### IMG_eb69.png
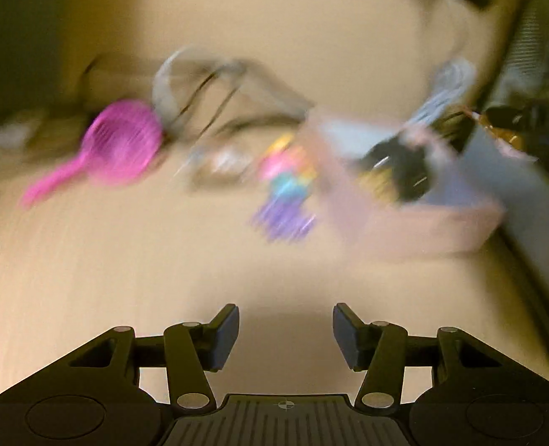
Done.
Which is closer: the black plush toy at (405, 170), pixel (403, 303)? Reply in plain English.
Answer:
That's pixel (403, 303).
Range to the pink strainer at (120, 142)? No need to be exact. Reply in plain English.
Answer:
That's 29 cm.
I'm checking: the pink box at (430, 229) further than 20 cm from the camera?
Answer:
yes
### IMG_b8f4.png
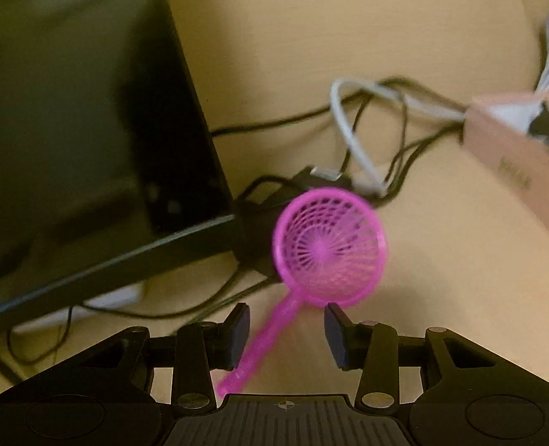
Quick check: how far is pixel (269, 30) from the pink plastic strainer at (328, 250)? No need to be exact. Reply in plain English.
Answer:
About 18 cm, straight-line.
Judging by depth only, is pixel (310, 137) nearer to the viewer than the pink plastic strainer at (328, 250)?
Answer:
no
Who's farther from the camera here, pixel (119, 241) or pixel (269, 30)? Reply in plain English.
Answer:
It would be pixel (269, 30).
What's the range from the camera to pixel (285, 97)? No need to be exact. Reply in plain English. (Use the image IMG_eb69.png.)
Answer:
Roughly 40 cm from the viewpoint.
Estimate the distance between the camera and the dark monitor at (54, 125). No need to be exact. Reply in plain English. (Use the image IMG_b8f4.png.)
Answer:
Roughly 11 cm from the viewpoint.
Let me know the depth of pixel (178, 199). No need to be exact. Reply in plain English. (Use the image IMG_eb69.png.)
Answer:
It's about 29 cm away.
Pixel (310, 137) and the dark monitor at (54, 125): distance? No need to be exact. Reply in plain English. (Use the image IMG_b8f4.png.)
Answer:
My estimate is 22 cm.
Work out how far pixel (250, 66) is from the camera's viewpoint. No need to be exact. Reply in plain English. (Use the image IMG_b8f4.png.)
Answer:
Around 23 cm.
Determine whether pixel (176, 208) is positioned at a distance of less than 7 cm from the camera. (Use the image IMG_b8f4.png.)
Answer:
no
